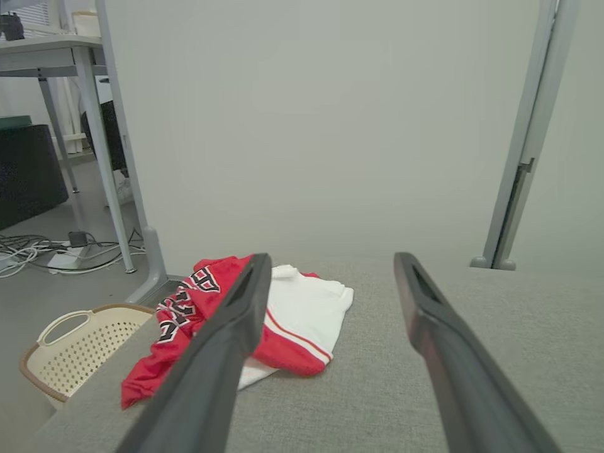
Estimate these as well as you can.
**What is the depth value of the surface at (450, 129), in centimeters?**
69.3 cm

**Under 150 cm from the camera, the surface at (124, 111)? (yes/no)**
yes

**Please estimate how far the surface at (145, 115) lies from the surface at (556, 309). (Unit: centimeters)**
99.5 cm

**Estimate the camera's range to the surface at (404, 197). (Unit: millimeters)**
781 mm

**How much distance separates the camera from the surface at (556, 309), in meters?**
0.348 m

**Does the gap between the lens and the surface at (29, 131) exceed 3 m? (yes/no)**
no

